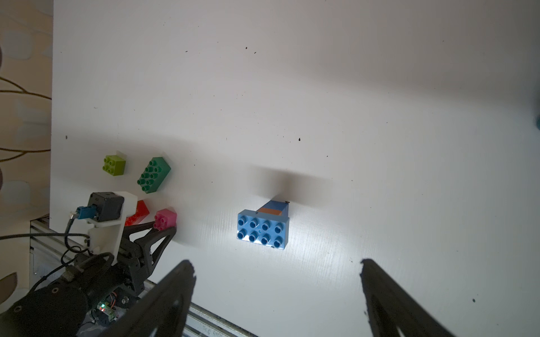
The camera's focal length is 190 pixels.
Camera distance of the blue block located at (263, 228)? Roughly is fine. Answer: 9 inches
